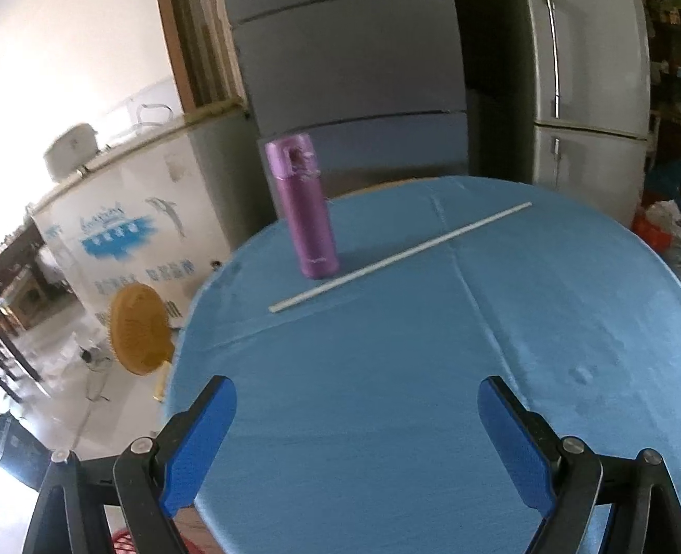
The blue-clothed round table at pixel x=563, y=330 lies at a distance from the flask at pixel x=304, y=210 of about 390 mm.
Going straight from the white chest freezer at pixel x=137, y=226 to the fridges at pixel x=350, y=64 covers 942 mm.
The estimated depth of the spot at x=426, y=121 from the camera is 747 mm.
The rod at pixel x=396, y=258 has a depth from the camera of 512 mm.
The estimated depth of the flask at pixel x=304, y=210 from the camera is 449 mm.
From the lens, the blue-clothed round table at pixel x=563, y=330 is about 329 mm away.
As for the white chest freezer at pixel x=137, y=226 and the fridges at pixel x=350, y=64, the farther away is the white chest freezer.
